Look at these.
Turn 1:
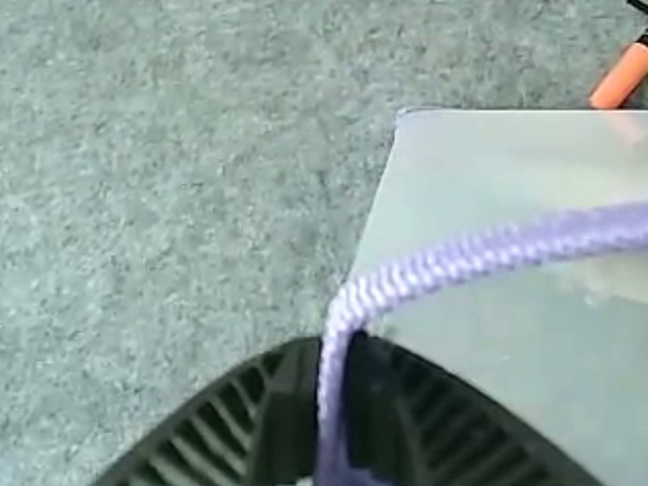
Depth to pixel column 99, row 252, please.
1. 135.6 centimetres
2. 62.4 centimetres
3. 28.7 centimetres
3
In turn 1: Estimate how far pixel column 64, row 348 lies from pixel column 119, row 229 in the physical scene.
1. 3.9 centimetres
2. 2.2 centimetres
1
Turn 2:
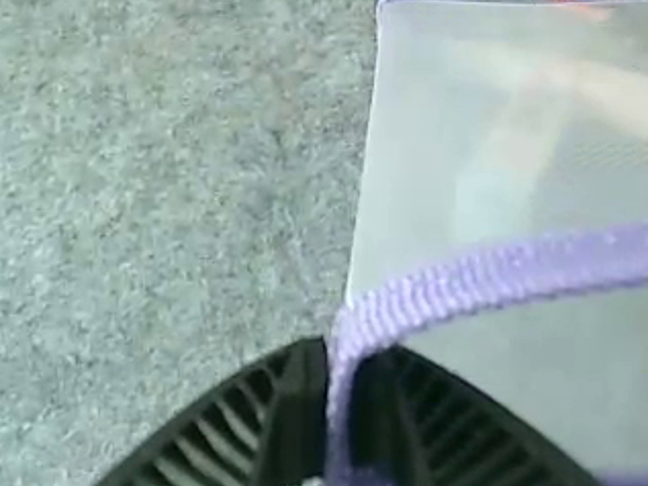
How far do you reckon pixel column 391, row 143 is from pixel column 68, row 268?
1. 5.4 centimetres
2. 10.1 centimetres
2
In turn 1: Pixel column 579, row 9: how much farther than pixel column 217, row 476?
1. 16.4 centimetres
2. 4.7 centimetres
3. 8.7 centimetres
1
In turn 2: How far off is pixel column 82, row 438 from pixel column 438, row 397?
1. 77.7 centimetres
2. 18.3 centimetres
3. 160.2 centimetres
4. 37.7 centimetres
2
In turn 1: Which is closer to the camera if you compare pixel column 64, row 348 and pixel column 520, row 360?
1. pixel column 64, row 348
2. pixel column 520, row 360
2
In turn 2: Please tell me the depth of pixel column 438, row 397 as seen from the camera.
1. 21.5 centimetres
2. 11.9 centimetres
2
